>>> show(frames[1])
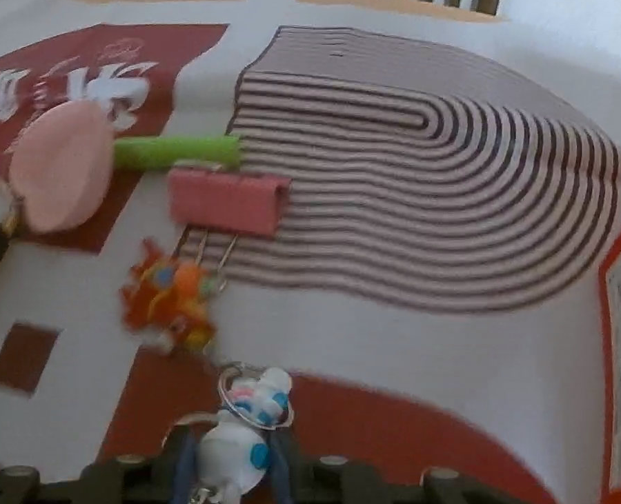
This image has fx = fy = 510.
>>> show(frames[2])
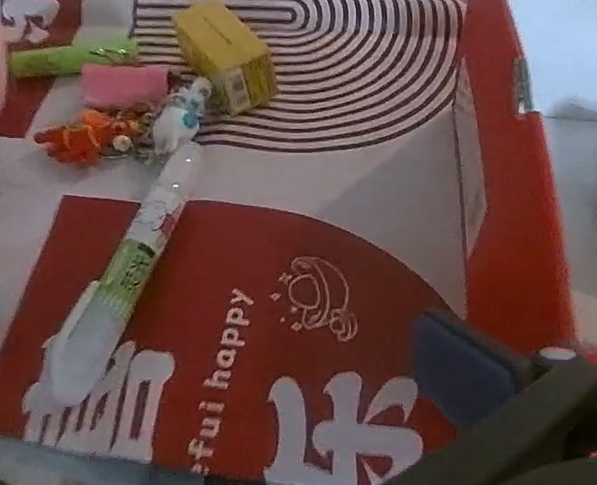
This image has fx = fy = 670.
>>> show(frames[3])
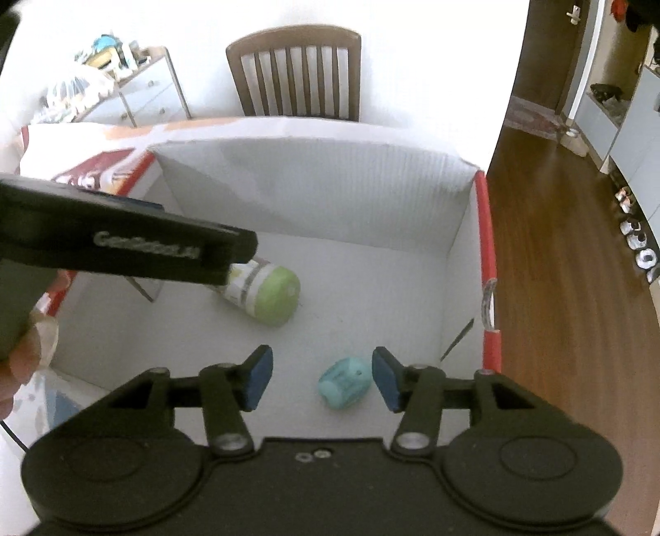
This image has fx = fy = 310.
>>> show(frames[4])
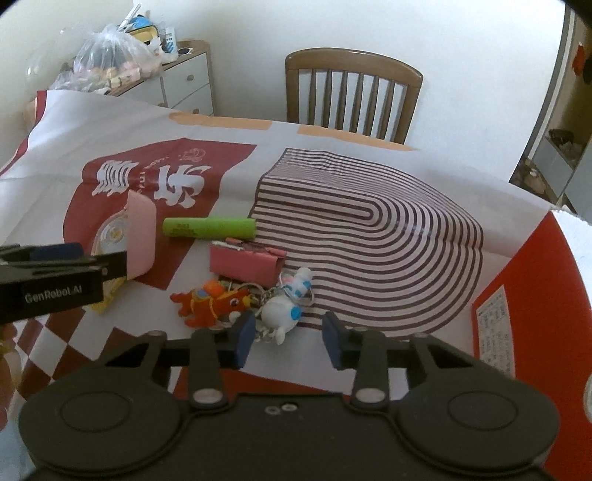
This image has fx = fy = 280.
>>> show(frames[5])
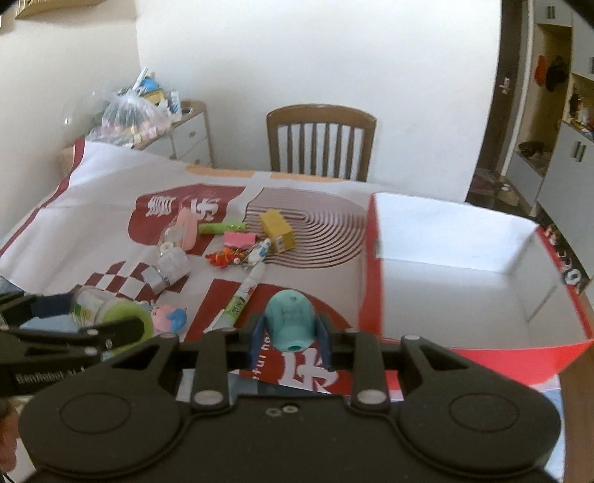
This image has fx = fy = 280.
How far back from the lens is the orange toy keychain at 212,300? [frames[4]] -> 177 mm, roughly.
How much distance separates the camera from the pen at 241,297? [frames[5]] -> The depth is 334 mm.
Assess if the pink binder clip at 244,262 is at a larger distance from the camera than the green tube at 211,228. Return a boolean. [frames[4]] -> false
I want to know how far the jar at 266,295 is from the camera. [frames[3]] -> Its depth is about 220 mm.
